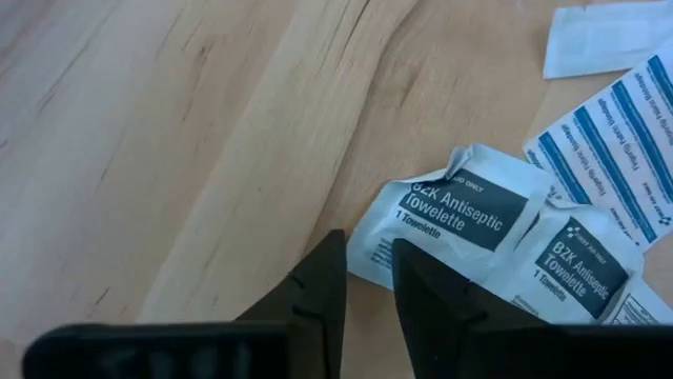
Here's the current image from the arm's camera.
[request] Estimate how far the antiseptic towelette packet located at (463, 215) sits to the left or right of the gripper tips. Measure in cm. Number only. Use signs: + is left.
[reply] -2.9
